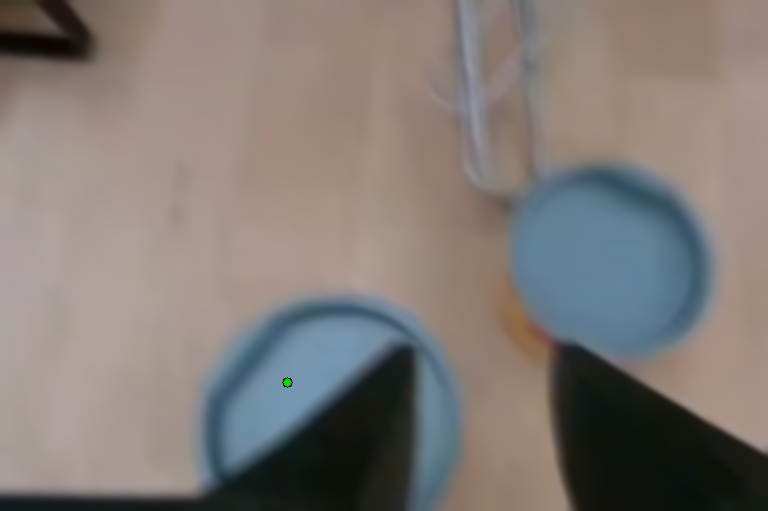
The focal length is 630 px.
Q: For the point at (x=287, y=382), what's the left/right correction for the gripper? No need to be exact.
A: 4 cm to the left
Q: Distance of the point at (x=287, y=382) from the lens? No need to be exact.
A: 16 cm
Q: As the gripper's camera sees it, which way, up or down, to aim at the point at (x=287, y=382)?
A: down
